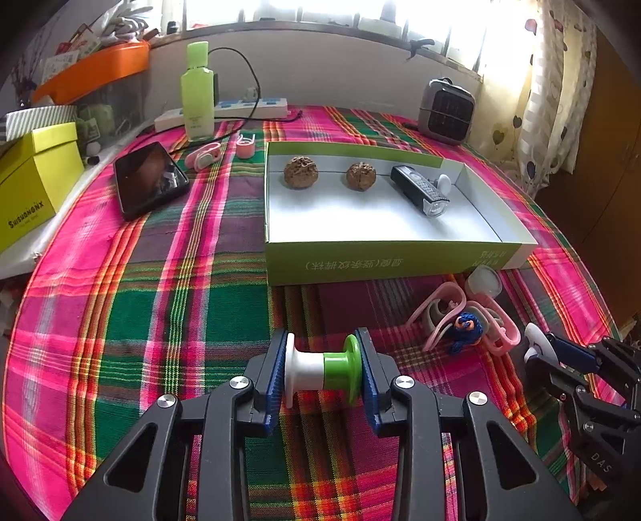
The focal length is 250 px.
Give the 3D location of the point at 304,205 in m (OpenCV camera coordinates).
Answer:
(-0.013, -0.056, 0.202)

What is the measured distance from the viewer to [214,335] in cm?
12.5

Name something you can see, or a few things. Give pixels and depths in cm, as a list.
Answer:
- plaid tablecloth (120, 321): 11.7 cm

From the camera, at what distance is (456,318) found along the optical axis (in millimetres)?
131

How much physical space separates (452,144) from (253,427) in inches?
22.29

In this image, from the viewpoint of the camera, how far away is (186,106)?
0.802ft

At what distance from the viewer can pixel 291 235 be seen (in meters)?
0.177

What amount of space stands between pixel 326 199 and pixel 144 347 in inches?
7.12

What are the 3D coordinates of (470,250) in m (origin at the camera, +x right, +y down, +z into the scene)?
(0.106, -0.015, 0.151)

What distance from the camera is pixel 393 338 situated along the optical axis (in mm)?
136

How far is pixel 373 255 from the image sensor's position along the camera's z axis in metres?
0.138

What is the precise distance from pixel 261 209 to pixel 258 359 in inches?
5.34

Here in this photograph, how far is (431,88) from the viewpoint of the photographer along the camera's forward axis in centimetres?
34.2

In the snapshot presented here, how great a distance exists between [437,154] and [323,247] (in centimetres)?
35.4

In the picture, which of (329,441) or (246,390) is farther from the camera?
(329,441)

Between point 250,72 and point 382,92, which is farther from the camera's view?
point 382,92

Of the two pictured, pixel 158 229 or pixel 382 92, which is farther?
pixel 382 92

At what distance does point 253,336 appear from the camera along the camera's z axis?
5.03 inches
